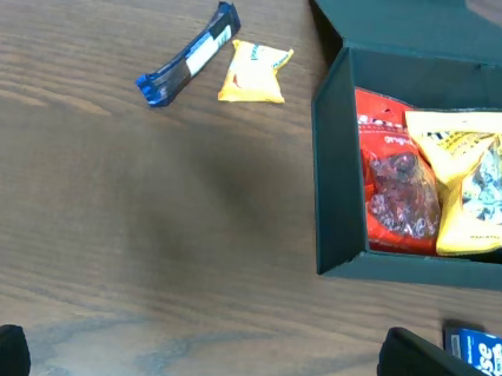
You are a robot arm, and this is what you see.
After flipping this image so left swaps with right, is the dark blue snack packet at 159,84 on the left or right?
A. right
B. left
A
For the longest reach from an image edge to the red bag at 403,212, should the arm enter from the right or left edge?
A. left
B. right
A
